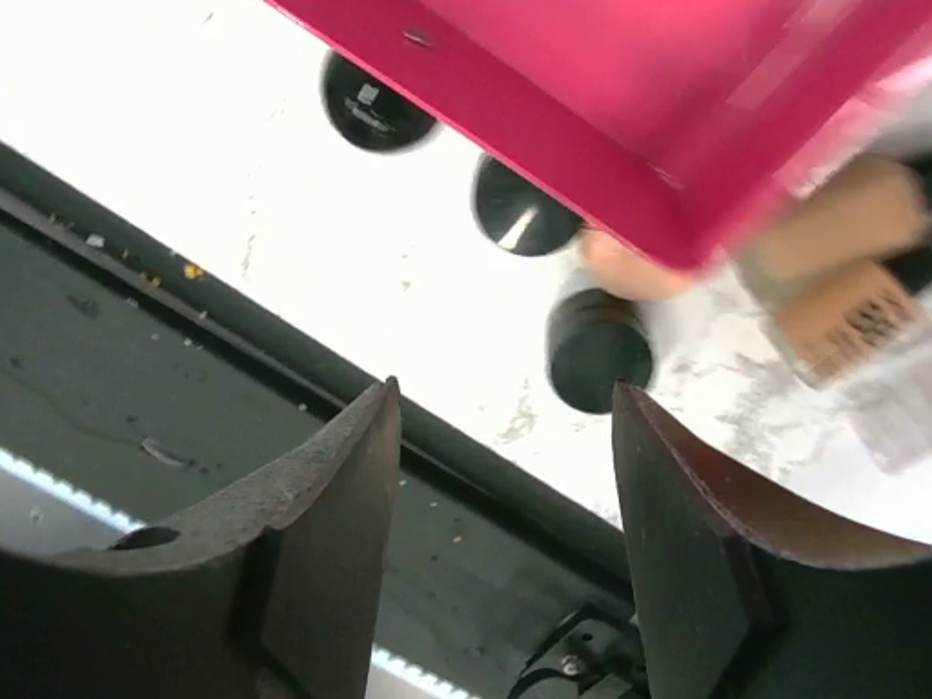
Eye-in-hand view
Quick one: is the beige BB cream bottle at (834, 326) leftward of the tool tip?
Answer:
no
How far forward along the gripper's axis does the beige BB cream bottle at (834, 326) sit relative to the gripper's fingertips?
Answer:
about 9.2 centimetres
